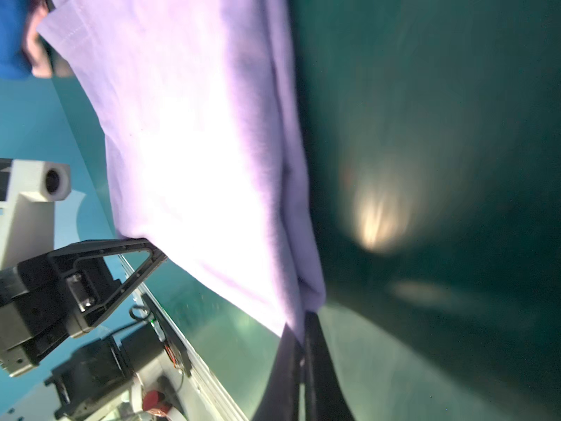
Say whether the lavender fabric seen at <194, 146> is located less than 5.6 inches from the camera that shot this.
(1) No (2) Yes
(2) Yes
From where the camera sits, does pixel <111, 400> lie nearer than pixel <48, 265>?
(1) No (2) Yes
(1) No
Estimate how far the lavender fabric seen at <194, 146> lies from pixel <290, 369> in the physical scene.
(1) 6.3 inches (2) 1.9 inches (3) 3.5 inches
(3) 3.5 inches
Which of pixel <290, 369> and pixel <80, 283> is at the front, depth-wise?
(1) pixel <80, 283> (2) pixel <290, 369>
(2) pixel <290, 369>
